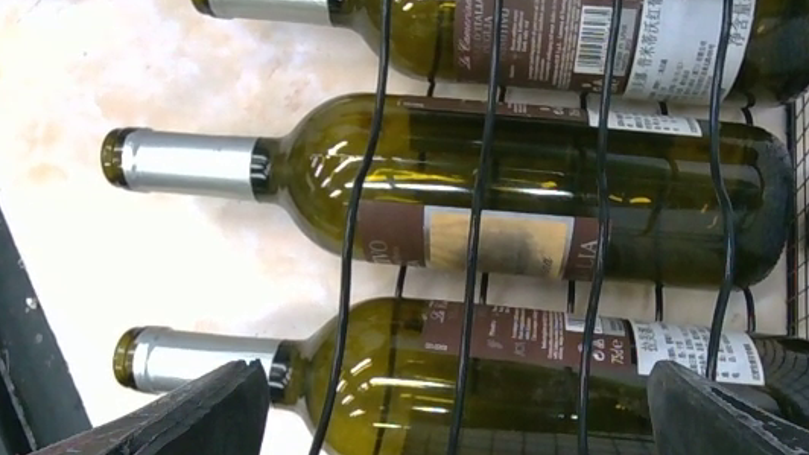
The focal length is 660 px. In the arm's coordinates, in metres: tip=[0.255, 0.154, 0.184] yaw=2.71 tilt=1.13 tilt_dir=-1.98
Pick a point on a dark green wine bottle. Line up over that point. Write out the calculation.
Dark green wine bottle: pixel (394, 402)
Where the gripper would land: (463, 407)
Offset right in the image: about -0.028 m
Offset up in the image: about 0.005 m
Image right, in the arm's axes = (cos(yaw), sin(yaw)) = (cos(2.71), sin(2.71)) = (-0.908, 0.418)
Image up, in the arm's axes = (-sin(yaw), cos(yaw)) = (-0.418, -0.908)
Move = offset right * image right + offset up * image up = -0.028 * (-0.908, 0.418) + 0.005 * (-0.418, -0.908) = (0.023, -0.016) m
New position = tip + move = (0.255, 0.154) + (0.023, -0.016) = (0.278, 0.138) m
Distance to move = sqrt(0.023^2 + (-0.016)^2) = 0.028 m
Already lined up (within 0.02 m)? 0.028 >= 0.02, so no
